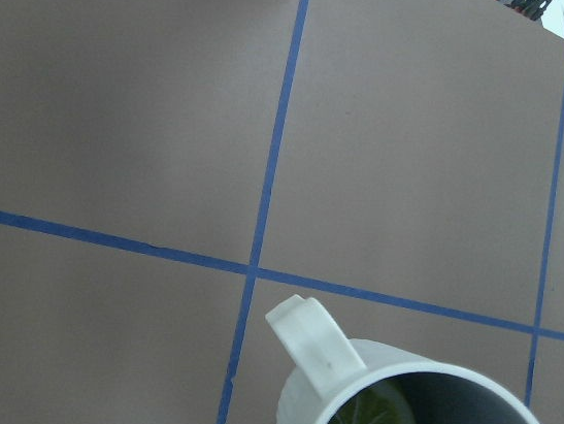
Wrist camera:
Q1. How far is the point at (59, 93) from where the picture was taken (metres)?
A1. I'd say 0.397 m.

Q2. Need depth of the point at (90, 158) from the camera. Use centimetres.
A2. 40.3 cm.

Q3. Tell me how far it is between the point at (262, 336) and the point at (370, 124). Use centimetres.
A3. Roughly 25.4 cm.

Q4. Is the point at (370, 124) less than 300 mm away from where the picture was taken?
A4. No.

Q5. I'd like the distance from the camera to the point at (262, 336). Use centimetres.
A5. The camera is 45.7 cm from the point at (262, 336).

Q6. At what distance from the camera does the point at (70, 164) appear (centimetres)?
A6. Roughly 39.6 cm from the viewpoint.

